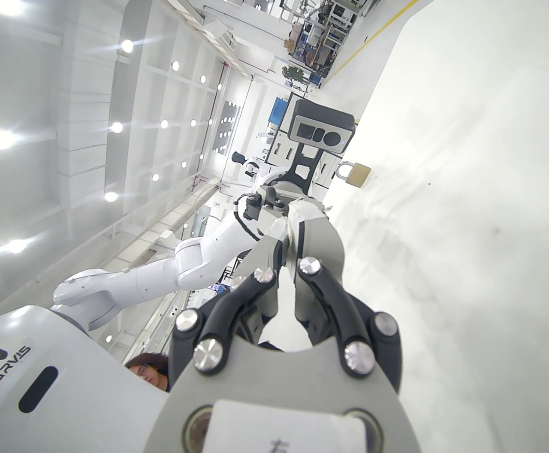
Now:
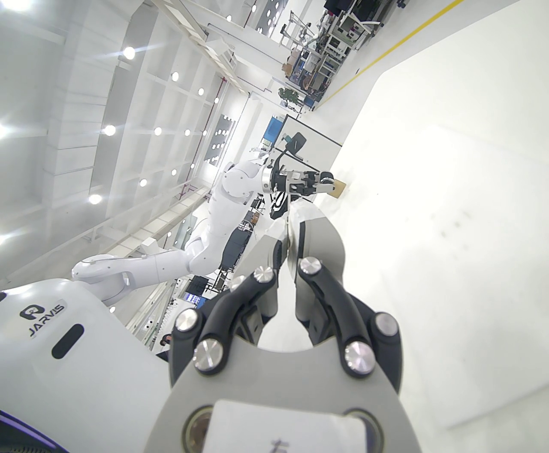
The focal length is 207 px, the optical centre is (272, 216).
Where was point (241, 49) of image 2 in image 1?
[240, 29]
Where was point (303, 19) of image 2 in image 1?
out of view
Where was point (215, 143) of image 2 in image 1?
[221, 132]
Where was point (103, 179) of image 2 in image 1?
[116, 177]
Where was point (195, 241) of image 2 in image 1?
[190, 247]
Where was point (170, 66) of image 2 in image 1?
[170, 56]
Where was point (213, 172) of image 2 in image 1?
[222, 161]
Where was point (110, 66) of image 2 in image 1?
[109, 62]
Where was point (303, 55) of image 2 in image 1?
[305, 29]
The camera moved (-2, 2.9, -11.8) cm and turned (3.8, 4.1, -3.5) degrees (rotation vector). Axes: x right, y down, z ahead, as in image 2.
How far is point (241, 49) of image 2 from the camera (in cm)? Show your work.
Same point in image 1: (240, 29)
Lens distortion: too large to triangulate
Estimated depth ≈ 490.9 cm
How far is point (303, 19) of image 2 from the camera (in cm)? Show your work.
Same point in image 1: out of view, so can't triangulate
Estimated depth ≈ 529.3 cm
